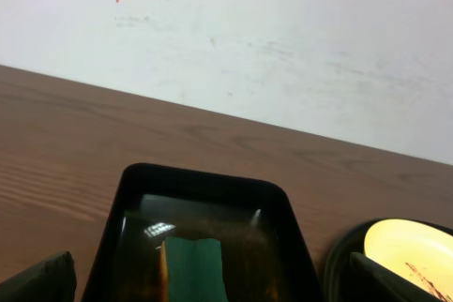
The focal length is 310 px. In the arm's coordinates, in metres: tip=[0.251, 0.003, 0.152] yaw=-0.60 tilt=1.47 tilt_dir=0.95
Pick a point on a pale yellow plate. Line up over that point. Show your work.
Pale yellow plate: pixel (431, 259)
Spot straight below the gripper: below the picture
Gap right in the picture: about 0.302 m
Gap up in the picture: about 0.181 m
Picture right, in the arm's axes = (cos(yaw), sin(yaw)) = (cos(-0.60), sin(-0.60)) = (0.825, -0.565)
Picture up, in the arm's axes = (-sin(yaw), cos(yaw)) = (0.565, 0.825)
Move = gap right * picture right + gap up * picture up = 0.302 * (0.825, -0.565) + 0.181 * (0.565, 0.825) = (0.351, -0.021) m
Goal = tip + move = (0.251, 0.003) + (0.351, -0.021) = (0.602, -0.018) m
Length of the move = sqrt(0.351^2 + (-0.021)^2) = 0.352 m
Lined up before moving (within 0.02 m)? 0.352 >= 0.02, so no
